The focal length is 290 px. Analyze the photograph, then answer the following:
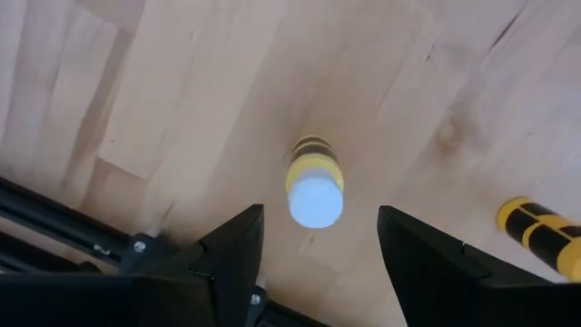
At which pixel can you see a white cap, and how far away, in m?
[316, 185], 0.144 m

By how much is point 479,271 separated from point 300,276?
0.748 feet

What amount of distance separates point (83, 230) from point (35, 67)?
0.449ft

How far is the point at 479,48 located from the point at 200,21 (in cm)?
20.4

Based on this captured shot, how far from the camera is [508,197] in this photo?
0.241 m

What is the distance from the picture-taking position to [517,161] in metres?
0.232

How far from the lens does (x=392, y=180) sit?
24.1cm

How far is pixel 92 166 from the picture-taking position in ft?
0.818

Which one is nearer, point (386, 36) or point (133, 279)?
point (133, 279)

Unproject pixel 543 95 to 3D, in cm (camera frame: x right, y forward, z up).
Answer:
(18.7, 21.7, 5.3)

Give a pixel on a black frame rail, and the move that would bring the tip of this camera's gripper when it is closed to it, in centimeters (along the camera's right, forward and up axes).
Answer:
(54, 226), offset (-21.5, 14.1, -3.3)

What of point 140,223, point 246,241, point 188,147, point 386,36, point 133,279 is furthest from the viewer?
point 140,223

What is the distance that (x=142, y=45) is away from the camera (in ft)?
0.721

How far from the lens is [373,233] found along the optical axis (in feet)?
0.840

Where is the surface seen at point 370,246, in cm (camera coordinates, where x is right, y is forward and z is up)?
(6.9, 26.0, -7.1)

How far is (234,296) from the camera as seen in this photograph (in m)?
0.072

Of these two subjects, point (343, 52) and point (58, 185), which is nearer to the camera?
point (343, 52)

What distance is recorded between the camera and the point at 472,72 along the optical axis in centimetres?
21.5

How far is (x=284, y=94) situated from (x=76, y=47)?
0.163 m
